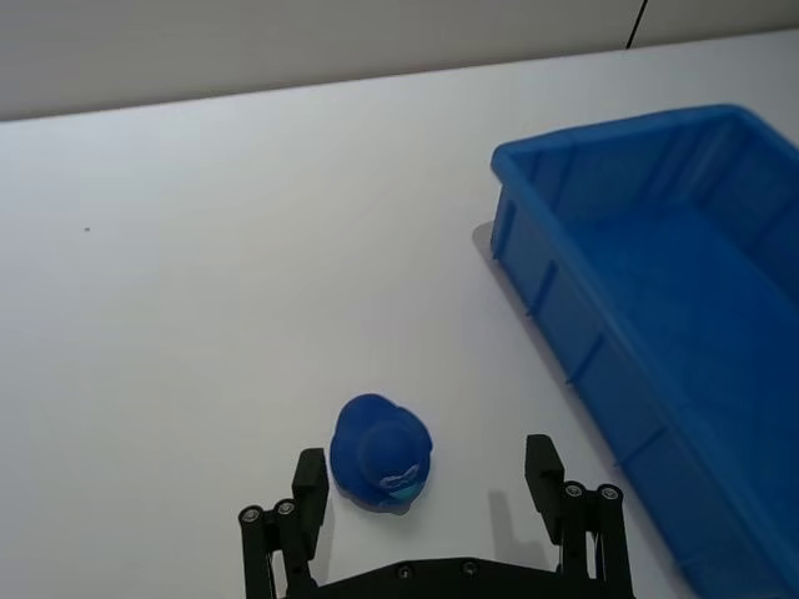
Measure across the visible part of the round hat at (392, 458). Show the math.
Physical span ≈ 4.6 cm
Edge pixels: (331, 438), (428, 470)
Span in pixels = √((428 - 331)² + (470 - 438)²) = 102 px
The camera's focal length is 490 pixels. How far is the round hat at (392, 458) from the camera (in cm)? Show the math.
Distance = focal length × physical span / span in pixels = 490 × 4.6 / 102 = 22.1 cm
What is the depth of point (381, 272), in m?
0.300
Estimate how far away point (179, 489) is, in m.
0.213
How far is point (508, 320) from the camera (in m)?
0.287
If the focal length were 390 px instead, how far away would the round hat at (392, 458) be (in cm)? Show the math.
Distance = focal length × physical span / span in pixels = 390 × 4.6 / 102 = 17.6 cm
